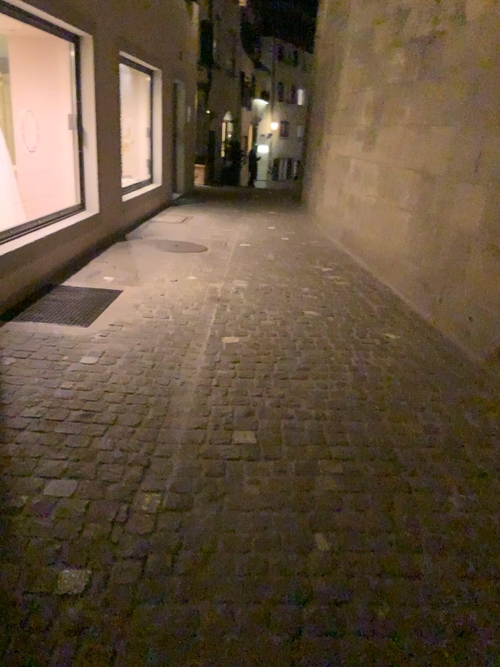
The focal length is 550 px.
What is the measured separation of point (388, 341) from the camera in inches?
144

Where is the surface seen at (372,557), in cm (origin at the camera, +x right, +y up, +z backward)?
(41, -77, -183)

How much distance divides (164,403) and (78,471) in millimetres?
650

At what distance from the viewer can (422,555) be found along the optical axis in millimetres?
1848

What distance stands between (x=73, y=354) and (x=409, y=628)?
2.38 meters

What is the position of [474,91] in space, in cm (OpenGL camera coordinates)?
(149, 156, -368)

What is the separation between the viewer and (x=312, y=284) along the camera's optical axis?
493cm

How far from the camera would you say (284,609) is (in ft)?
5.37

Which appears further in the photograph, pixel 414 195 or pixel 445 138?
pixel 414 195

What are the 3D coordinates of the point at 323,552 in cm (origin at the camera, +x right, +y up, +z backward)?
(25, -76, -185)

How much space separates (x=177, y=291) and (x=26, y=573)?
120 inches

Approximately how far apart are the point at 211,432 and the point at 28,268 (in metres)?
2.43

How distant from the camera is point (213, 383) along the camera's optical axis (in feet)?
9.92

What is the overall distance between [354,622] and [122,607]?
678mm

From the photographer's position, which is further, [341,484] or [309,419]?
[309,419]

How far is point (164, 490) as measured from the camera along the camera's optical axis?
215 cm

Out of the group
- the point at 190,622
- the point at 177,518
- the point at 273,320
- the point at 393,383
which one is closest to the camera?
the point at 190,622

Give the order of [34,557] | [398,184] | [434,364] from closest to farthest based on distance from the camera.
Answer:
[34,557], [434,364], [398,184]

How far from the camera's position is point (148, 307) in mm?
4164

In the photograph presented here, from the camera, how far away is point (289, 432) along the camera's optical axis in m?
2.56

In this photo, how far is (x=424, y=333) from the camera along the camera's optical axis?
3.83 metres

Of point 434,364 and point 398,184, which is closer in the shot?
point 434,364

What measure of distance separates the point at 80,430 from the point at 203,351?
1092mm
